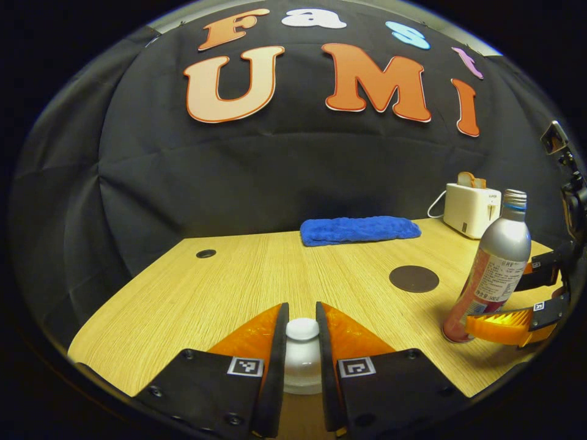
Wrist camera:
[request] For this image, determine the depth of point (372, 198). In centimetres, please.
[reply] 53.6 centimetres, roughly.
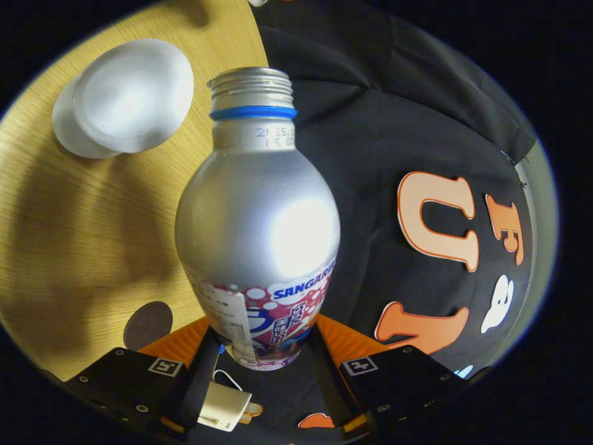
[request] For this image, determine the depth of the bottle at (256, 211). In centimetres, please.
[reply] 6.6 centimetres, roughly.
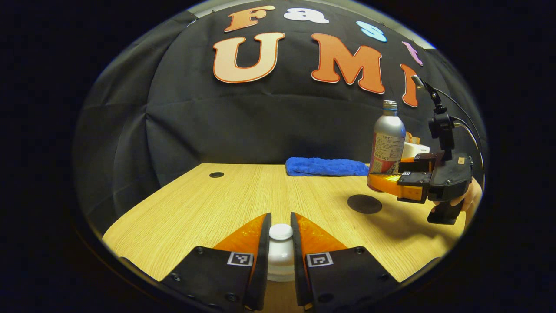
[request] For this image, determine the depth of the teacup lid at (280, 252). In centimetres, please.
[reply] 7.8 centimetres, roughly.
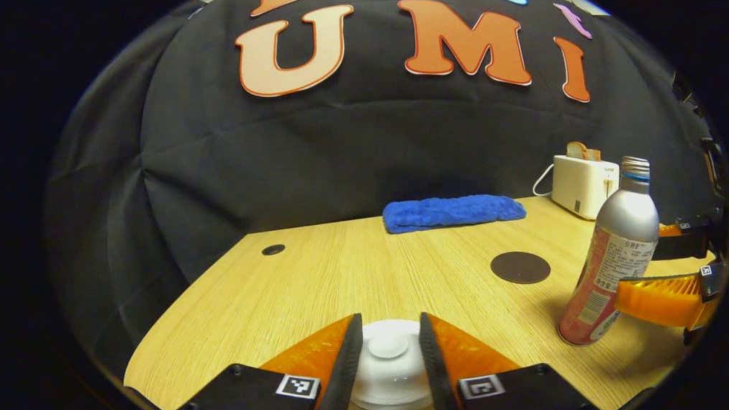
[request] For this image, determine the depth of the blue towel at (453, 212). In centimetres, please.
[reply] 46.5 centimetres, roughly.
